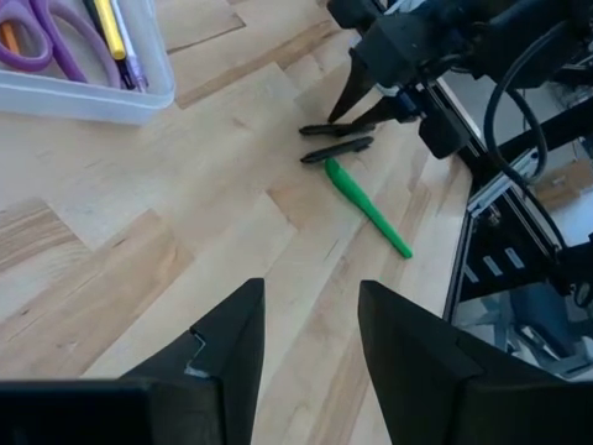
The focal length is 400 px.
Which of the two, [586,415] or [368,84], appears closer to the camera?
[586,415]

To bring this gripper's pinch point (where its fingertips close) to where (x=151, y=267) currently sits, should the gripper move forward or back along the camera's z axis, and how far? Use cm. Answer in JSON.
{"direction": "forward", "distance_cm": 12.5}

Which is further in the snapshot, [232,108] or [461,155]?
[461,155]

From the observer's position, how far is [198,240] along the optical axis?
265mm

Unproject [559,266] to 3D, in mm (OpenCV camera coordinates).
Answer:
(474, 80, 742)

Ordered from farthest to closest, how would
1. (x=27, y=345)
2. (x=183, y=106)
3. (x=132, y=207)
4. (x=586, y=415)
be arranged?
(x=183, y=106) → (x=132, y=207) → (x=27, y=345) → (x=586, y=415)

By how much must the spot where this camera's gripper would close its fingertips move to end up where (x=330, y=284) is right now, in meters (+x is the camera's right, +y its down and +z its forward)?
(0.024, 0.032, 0.229)

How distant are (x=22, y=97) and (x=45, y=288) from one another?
3.91 inches

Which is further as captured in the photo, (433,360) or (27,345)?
(27,345)

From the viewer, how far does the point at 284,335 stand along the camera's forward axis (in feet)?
0.930

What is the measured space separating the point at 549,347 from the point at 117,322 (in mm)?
2360

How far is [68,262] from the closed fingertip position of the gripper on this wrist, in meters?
0.157

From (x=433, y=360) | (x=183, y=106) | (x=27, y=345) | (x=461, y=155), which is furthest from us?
(x=461, y=155)

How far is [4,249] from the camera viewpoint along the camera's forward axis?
7.35 inches

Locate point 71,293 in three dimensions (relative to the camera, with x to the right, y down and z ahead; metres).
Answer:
(-0.117, 0.037, 0.200)

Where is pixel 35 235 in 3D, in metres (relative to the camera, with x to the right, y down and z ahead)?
(-0.135, 0.007, 0.199)

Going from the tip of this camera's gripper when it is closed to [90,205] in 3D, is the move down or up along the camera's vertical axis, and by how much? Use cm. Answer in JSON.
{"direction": "up", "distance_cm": 3.0}

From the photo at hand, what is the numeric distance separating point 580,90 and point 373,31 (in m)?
0.459

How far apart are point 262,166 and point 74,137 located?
0.149 meters

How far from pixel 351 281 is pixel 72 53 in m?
0.276

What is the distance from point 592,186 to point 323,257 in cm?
417.8

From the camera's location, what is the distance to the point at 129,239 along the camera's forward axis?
0.763ft

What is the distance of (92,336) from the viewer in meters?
0.198

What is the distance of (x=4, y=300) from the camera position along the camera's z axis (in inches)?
7.04

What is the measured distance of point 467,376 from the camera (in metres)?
0.060

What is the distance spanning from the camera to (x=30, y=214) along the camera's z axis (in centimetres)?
20.1

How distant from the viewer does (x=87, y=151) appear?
0.774ft
